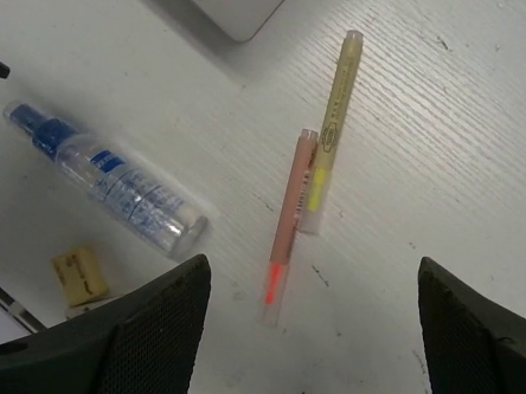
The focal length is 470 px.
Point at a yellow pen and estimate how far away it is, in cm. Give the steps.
Position in the image: (351, 51)
Endpoints: (306, 232), (356, 31)
Apparent size = √((356 - 306)² + (232 - 31)²) = 207 px
Physical size ≈ 12.0 cm
Distance from the camera = focal length · physical size / apparent size = 470 · 12.0 / 207 = 27.2 cm
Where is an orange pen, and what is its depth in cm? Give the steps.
Position in the image: (290, 213)
Endpoints: (266, 323), (308, 130)
Apparent size = √((308 - 266)² + (323 - 130)²) = 198 px
Physical size ≈ 12.1 cm
Distance from the camera = focal length · physical size / apparent size = 470 · 12.1 / 198 = 28.7 cm
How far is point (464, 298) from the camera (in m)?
0.11
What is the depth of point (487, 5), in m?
0.27
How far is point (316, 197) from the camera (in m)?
0.27
